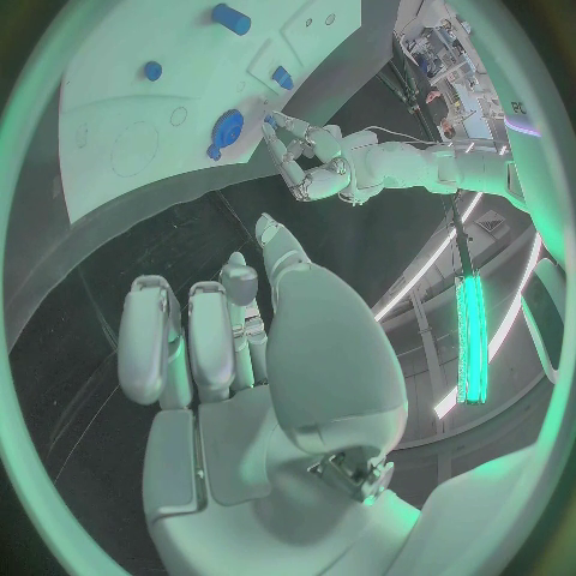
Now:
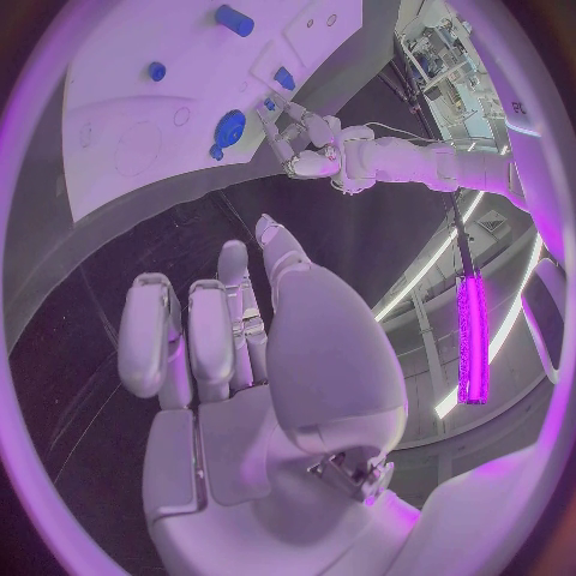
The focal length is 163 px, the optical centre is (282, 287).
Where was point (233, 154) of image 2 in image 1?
[231, 154]
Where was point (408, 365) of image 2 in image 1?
[407, 365]
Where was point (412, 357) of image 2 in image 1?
[411, 356]
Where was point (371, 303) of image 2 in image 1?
[370, 303]
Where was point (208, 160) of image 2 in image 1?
[205, 160]
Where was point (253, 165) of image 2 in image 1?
[252, 164]
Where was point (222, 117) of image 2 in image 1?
[220, 116]
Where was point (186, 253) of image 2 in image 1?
[184, 254]
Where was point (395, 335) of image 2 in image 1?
[394, 335]
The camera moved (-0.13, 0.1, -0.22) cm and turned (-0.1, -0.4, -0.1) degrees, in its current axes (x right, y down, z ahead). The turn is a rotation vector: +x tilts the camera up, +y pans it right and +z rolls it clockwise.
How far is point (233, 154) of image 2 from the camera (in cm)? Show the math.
Match in image 1: (231, 154)
Lens distortion: too large to triangulate
Depth by eye ≈ 30.8 cm
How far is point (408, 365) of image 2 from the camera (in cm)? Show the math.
Match in image 1: (407, 365)
Lens distortion: too large to triangulate
Depth by eye ≈ 193.8 cm
